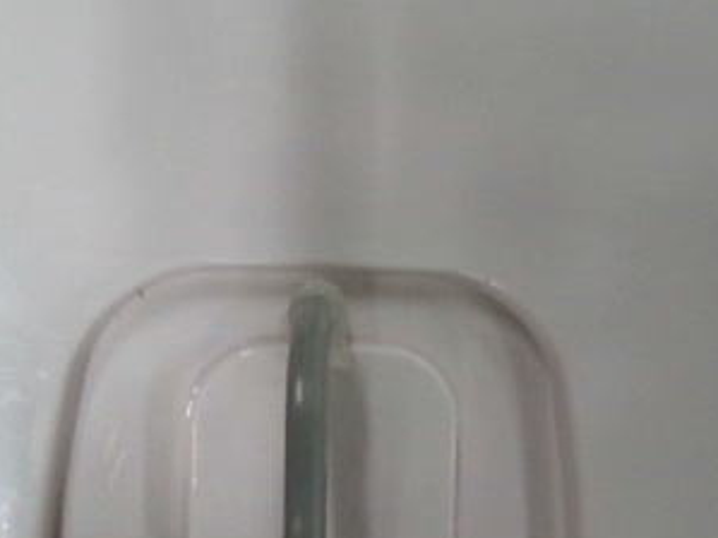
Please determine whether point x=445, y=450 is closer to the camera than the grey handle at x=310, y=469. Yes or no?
No
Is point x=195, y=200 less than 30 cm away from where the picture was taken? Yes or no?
Yes
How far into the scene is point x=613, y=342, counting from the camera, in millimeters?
Roughly 232 mm from the viewpoint.
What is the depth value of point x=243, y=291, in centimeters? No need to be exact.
Approximately 22 cm.
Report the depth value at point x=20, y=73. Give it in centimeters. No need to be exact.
About 22 cm.
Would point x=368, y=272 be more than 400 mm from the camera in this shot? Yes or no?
No
